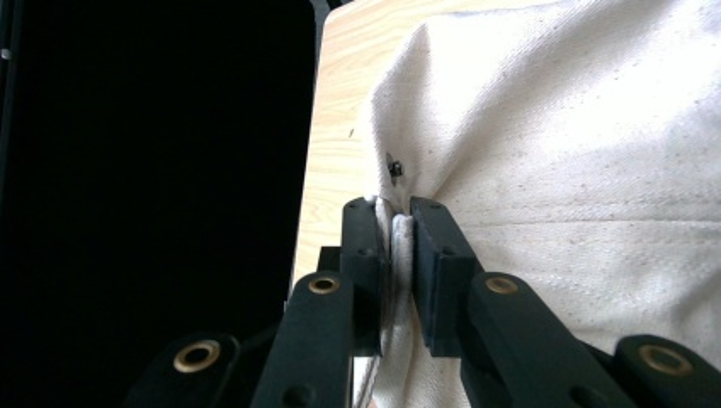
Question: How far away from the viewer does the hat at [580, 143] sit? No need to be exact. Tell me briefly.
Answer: Looks like 17 cm.

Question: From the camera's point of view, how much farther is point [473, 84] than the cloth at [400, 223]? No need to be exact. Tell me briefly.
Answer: My estimate is 7 cm.

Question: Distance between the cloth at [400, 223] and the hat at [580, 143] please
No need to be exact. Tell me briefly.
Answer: 12 cm

